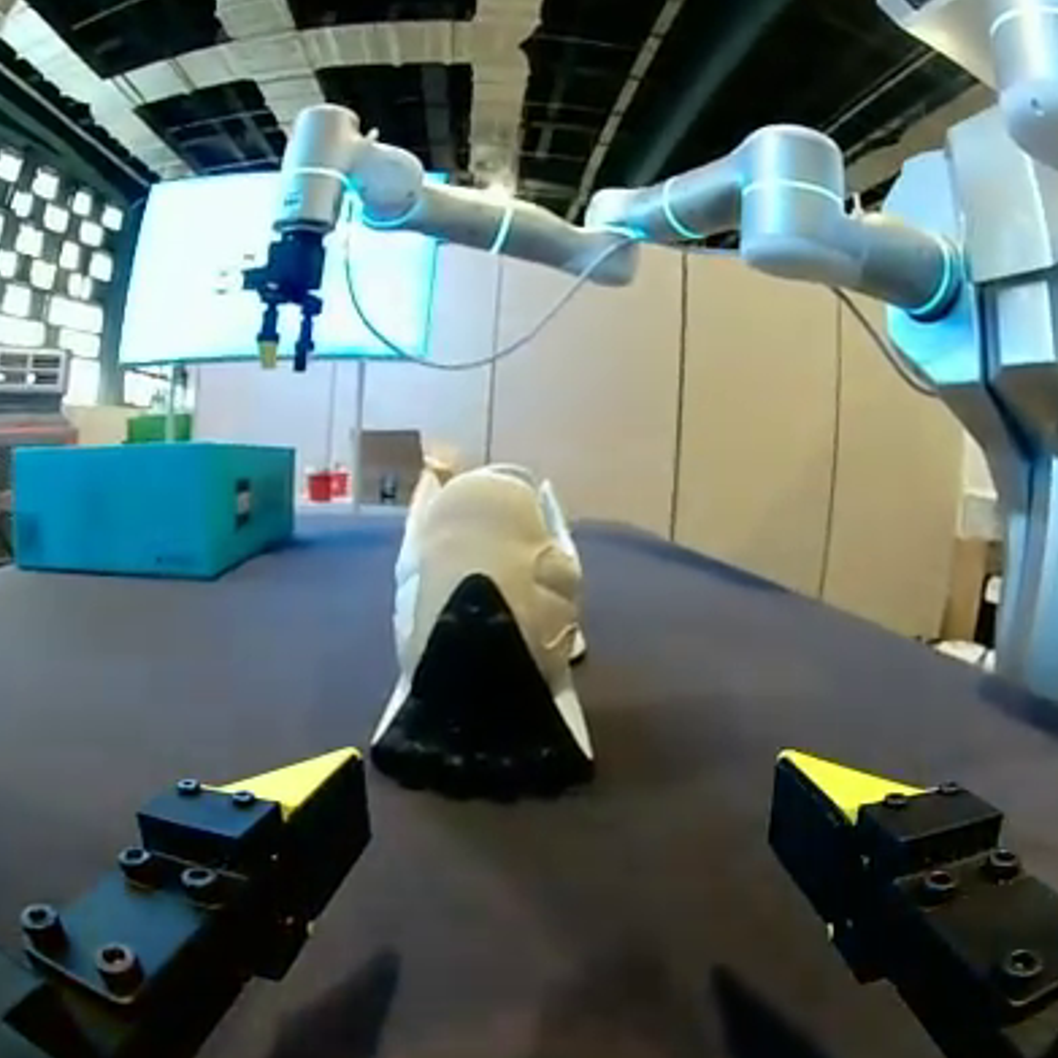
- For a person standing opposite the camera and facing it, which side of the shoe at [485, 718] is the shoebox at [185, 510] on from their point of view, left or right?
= right
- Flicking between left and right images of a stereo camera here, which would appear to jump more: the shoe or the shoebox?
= the shoe
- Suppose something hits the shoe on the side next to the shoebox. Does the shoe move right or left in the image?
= right
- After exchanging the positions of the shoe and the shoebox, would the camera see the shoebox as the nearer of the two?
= yes
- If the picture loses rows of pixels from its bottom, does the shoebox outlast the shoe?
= yes
